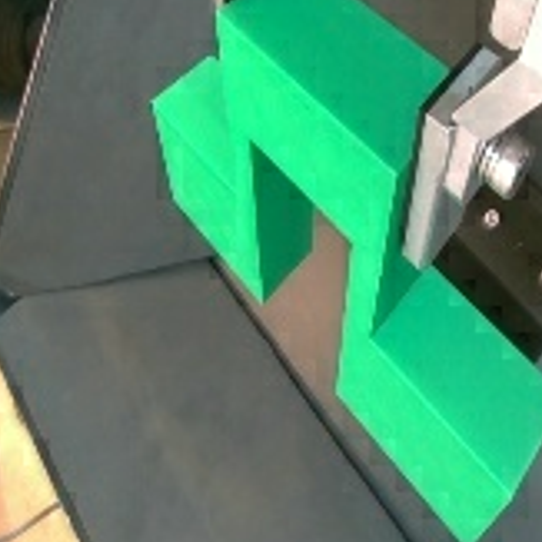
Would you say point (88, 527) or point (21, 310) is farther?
point (21, 310)

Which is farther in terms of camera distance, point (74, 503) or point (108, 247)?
point (108, 247)

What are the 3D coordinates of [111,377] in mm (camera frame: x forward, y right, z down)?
(502, -150, 75)

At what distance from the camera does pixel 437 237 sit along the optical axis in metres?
0.118

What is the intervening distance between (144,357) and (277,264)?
13.47 inches

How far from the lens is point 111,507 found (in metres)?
0.456

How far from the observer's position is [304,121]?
0.123 m

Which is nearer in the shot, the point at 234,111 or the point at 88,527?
the point at 234,111

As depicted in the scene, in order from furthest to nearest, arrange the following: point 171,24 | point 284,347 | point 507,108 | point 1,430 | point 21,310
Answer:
point 1,430, point 21,310, point 284,347, point 171,24, point 507,108

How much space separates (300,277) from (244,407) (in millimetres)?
103

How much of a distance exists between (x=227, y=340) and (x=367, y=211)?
1.309ft

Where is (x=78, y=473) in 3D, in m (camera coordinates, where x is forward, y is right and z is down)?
(0.469, -0.168, 0.133)

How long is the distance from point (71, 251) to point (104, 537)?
0.669 ft

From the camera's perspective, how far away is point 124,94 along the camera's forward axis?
0.465 m

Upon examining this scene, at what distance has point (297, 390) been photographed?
0.486m

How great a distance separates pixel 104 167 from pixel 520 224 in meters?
0.359

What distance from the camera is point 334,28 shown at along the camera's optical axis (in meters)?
0.127

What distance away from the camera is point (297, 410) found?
1.566 ft

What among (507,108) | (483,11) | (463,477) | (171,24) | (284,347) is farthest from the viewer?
(284,347)

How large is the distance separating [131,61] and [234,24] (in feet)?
1.166

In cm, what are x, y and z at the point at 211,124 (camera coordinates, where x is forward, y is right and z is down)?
(18.9, -2.1, -4.0)

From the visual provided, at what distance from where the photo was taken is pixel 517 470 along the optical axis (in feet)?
0.421

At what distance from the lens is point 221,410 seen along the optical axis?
481mm
